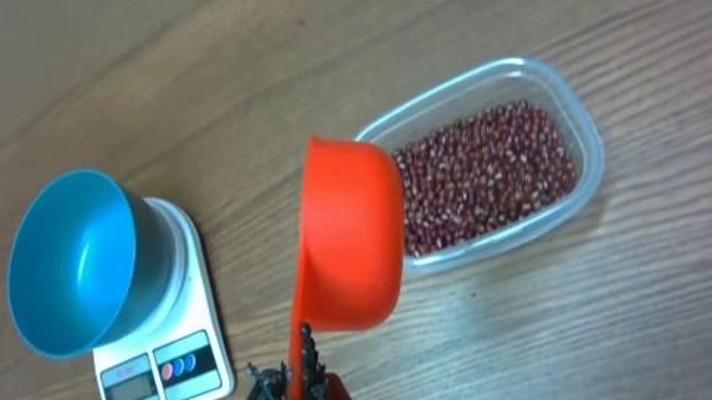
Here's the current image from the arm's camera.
Operator: What's the distance between the point at [181, 172] and the point at [561, 230] in cm? Number only.
Robot: 37.2
Operator: Work out which of the point at [58, 280] and the point at [605, 396] is closer to the camera.
Robot: point at [605, 396]
Operator: 70 centimetres — is the point at [561, 230] closer than that to the camera?
Robot: yes
Operator: I need to know which is nearer the camera, the point at [181, 172] or the point at [592, 109].
Robot: point at [592, 109]
Operator: i need the depth for the point at [347, 3]
Answer in cm. Number only.
Robot: 47.8
Operator: does the camera sit more than 10 centimetres from the point at [592, 302]
Robot: yes
Operator: Say how far the point at [347, 3] is from the point at [592, 302]. Answer in cm. Number only.
Robot: 34.3
